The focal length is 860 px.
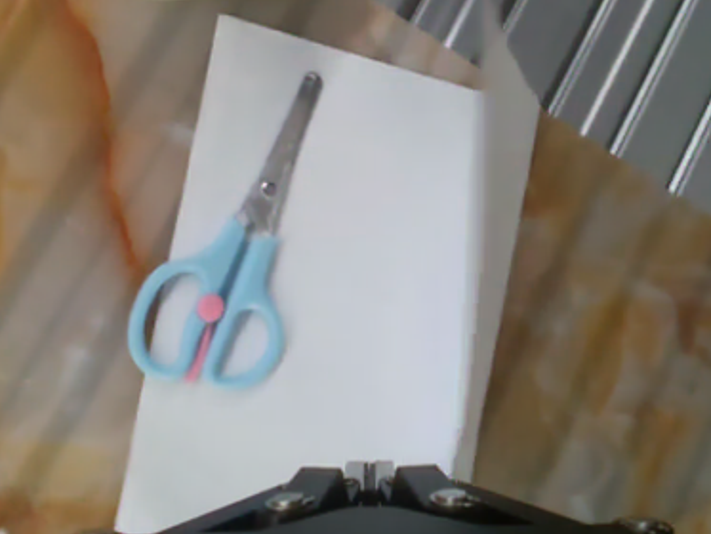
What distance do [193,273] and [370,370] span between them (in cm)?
8.5

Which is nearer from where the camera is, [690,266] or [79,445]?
[79,445]

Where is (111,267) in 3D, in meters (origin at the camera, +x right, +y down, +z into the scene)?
(-0.090, 0.000, 0.322)

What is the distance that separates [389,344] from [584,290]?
0.329ft

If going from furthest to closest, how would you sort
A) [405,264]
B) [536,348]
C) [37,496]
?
[536,348], [405,264], [37,496]

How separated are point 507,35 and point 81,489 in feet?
0.837

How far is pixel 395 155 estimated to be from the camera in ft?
1.178

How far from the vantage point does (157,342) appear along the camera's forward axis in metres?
0.328

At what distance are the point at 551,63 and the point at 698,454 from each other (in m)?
0.206

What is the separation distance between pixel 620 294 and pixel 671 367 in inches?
1.87

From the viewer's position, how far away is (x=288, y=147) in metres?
0.342

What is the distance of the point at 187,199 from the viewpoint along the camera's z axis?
330 mm

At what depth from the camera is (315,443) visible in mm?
353

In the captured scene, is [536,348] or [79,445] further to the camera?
[536,348]

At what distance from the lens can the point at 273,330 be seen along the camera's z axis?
0.340 meters

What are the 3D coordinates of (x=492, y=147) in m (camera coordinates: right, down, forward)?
(0.061, -0.053, 0.376)

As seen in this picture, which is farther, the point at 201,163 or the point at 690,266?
the point at 690,266

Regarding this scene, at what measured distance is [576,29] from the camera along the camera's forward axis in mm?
390

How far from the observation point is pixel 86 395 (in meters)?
0.321

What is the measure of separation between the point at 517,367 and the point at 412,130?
116mm

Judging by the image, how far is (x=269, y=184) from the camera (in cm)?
34.0

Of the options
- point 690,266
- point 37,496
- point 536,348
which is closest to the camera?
point 37,496

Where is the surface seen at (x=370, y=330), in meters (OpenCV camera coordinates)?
(0.006, 0.027, 0.359)
